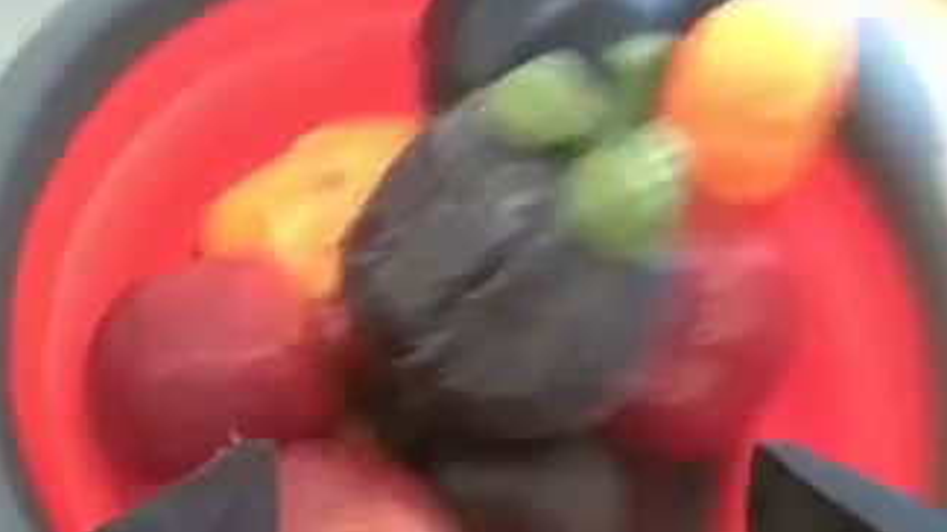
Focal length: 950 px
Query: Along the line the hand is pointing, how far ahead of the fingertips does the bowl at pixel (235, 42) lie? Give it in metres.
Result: Roughly 0.124 m ahead of the tips.
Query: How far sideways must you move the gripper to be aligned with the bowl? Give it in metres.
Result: About 0.058 m left, I think.
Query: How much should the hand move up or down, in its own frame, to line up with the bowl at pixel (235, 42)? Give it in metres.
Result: It's 0.041 m up.
